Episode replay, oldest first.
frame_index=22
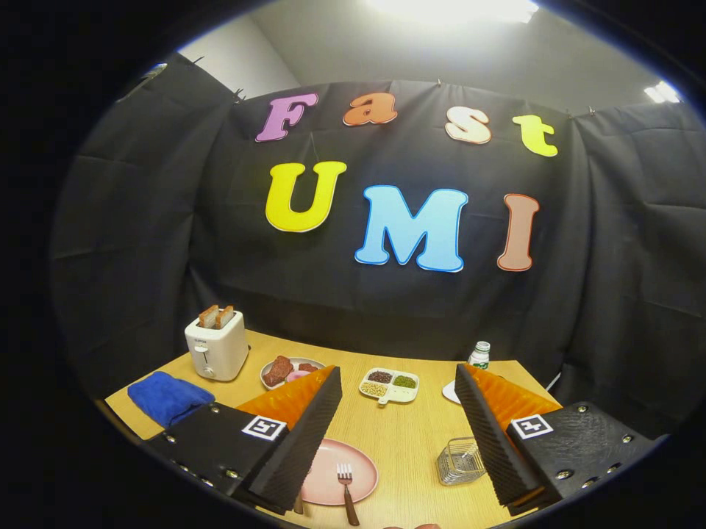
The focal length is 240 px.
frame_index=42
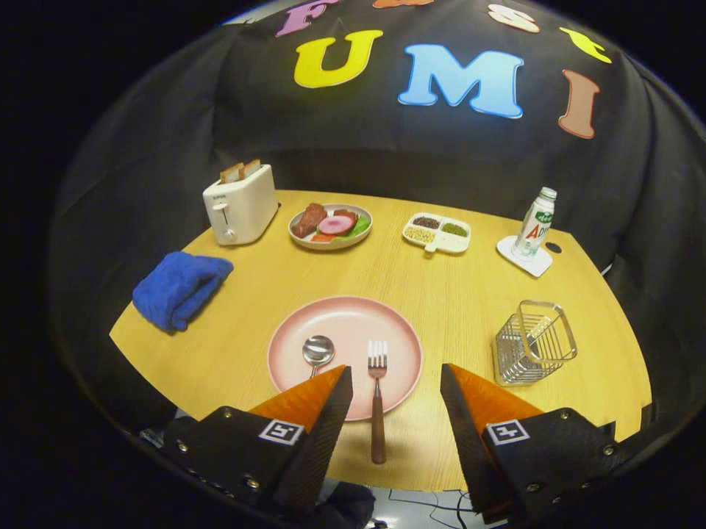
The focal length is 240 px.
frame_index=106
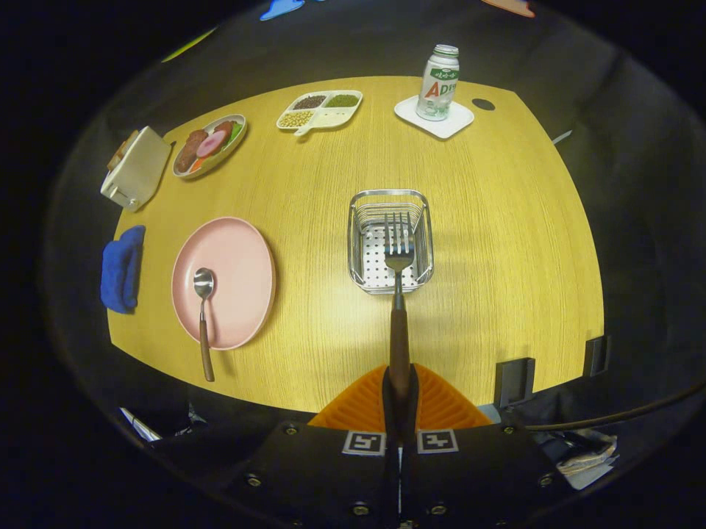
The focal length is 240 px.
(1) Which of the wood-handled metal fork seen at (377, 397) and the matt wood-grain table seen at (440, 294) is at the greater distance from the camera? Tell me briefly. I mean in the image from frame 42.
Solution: The matt wood-grain table is deeper.
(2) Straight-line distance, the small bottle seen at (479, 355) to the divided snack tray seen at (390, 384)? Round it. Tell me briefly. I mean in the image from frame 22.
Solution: Just about 0.27 m.
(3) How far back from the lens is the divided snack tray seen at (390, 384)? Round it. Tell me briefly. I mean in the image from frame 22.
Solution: 0.59 m, roughly.
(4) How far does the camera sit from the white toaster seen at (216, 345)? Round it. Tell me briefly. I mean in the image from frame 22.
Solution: Somewhere near 0.49 m.
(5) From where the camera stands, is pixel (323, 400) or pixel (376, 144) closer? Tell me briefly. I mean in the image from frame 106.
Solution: pixel (323, 400)
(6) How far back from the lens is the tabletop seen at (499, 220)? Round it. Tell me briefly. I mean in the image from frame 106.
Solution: Roughly 0.29 m from the viewpoint.
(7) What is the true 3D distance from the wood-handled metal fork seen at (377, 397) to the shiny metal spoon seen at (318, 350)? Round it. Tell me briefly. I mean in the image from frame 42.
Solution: It comes to 0.10 m.
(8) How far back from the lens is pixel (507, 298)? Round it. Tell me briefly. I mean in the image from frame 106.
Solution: About 0.26 m from the camera.
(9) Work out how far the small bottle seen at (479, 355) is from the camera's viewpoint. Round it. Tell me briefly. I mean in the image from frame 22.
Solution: Somewhere near 0.51 m.
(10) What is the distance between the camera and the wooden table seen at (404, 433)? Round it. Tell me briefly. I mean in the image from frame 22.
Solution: I'd say 0.38 m.
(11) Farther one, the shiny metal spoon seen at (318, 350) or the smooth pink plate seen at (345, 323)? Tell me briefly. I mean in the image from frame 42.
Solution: The smooth pink plate is further away.
